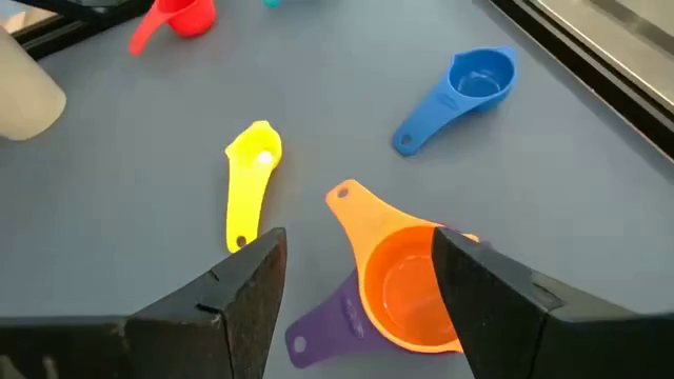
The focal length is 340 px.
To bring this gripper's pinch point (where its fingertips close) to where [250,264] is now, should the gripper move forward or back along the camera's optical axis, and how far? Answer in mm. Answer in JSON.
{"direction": "back", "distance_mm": 31}

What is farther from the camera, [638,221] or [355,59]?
[355,59]

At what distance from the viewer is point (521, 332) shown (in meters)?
0.067

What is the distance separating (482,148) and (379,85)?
5.18 inches

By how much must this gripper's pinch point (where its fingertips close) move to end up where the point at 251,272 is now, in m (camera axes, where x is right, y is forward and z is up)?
(-0.029, -0.035, 0.001)

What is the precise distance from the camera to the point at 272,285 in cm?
8.7

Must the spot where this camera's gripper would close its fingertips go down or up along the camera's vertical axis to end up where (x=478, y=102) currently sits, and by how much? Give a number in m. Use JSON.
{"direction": "up", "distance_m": 0.096}

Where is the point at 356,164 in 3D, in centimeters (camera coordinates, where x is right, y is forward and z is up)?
(2.0, 33.4, 2.5)

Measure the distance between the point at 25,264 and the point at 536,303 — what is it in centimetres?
47.3

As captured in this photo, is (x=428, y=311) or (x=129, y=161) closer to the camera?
(x=428, y=311)

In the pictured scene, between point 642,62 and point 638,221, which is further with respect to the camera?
point 642,62

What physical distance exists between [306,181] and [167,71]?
28.9 centimetres

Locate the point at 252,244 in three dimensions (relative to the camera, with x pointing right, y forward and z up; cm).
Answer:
(-2.2, 9.1, -1.4)

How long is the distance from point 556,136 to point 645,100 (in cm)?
6.9

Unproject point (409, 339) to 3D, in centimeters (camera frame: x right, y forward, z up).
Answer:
(4.6, 21.6, -9.4)

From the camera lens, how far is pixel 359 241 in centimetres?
23.7

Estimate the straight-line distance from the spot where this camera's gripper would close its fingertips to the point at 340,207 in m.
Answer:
0.151

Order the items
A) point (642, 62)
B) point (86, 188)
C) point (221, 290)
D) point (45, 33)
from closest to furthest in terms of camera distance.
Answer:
point (221, 290) → point (642, 62) → point (86, 188) → point (45, 33)

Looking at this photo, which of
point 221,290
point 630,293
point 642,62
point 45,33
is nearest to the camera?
point 221,290

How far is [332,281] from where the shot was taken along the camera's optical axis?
0.284 m

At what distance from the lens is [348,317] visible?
21.9 centimetres

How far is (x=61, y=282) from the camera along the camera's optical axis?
34.0cm

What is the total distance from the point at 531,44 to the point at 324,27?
242 millimetres

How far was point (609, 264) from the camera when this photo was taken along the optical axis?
24.6cm

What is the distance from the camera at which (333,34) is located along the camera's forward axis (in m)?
0.435

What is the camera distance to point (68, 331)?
3.5cm

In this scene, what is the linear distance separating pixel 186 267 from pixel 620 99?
1.364 ft
